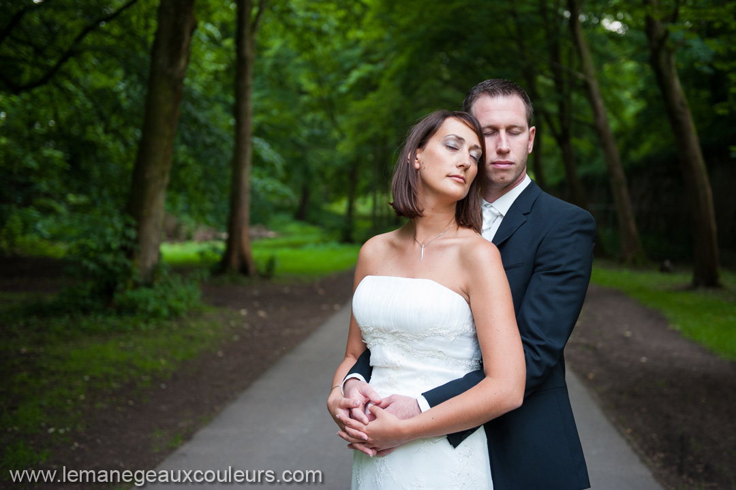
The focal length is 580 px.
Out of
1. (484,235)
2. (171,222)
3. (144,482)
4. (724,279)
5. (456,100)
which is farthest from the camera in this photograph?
(171,222)

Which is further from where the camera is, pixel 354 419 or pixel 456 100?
pixel 456 100

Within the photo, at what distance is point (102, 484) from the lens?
13.7 feet

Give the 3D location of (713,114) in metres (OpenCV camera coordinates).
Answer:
(12.94, -4.87, 21.88)

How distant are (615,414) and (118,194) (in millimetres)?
11697

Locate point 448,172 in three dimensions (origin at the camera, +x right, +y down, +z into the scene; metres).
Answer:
(0.29, -0.27, 2.13)

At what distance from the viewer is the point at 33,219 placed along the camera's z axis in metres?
12.2

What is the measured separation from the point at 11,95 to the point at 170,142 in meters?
3.50

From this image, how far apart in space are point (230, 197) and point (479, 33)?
8.36 meters

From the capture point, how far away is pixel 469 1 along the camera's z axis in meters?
15.4

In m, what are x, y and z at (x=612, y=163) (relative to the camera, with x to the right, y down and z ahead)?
(7.97, -2.65, 19.08)

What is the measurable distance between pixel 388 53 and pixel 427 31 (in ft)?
16.1

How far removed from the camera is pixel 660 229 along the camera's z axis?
24516 millimetres

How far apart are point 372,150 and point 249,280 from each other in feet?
53.0

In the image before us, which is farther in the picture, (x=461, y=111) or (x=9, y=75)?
(x=9, y=75)

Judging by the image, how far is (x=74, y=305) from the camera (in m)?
9.45

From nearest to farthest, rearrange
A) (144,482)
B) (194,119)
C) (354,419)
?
1. (354,419)
2. (144,482)
3. (194,119)

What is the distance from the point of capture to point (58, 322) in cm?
890

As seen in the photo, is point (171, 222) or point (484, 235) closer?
point (484, 235)

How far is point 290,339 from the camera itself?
9547 mm

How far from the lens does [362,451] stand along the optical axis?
2.10 metres

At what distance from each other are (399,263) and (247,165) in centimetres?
1423

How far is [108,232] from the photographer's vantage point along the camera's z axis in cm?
916
